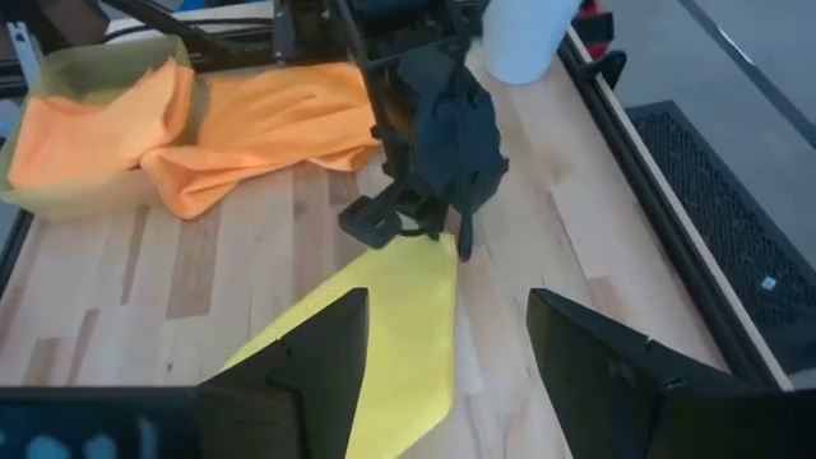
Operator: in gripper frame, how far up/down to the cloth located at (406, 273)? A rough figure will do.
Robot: 14 cm down
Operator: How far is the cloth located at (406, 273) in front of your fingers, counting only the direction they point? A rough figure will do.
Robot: 29 cm
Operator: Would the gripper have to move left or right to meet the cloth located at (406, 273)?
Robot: left
